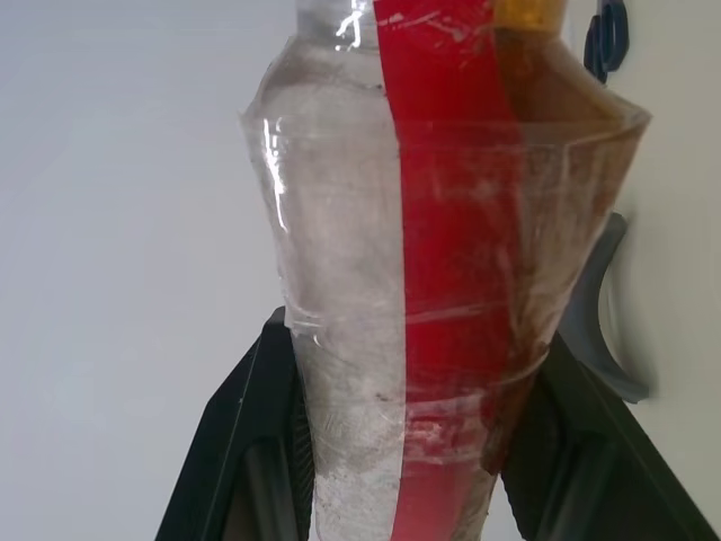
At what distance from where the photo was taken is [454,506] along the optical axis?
7.4cm

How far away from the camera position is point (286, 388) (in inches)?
2.59

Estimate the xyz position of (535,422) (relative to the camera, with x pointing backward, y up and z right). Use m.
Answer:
(-0.065, -0.022, 0.026)

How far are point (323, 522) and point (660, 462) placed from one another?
0.059 m

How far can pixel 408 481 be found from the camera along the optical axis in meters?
0.071

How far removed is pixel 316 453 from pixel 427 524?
23mm

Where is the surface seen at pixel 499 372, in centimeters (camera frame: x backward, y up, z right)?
(-6.3, -1.4, 2.0)

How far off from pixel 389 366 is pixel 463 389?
0.036 feet

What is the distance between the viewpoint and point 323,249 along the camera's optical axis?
0.201 ft

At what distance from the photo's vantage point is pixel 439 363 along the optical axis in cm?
6.1

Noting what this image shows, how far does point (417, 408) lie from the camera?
0.208 feet

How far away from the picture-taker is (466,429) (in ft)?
0.215

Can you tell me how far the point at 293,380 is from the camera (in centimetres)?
6.8

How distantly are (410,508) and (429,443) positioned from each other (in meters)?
0.016

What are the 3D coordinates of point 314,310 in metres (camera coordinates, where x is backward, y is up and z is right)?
(-0.064, -0.006, -0.007)

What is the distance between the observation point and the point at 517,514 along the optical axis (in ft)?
0.236
